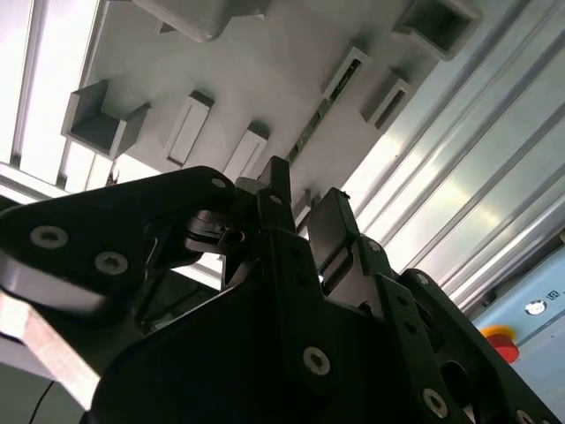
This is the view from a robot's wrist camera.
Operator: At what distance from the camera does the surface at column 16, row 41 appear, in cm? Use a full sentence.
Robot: The surface at column 16, row 41 is at a depth of 24.7 cm.
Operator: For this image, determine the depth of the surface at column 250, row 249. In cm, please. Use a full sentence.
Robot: By my estimate, the surface at column 250, row 249 is 10.3 cm from the camera.
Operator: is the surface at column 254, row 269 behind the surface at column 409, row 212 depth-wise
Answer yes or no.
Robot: No.
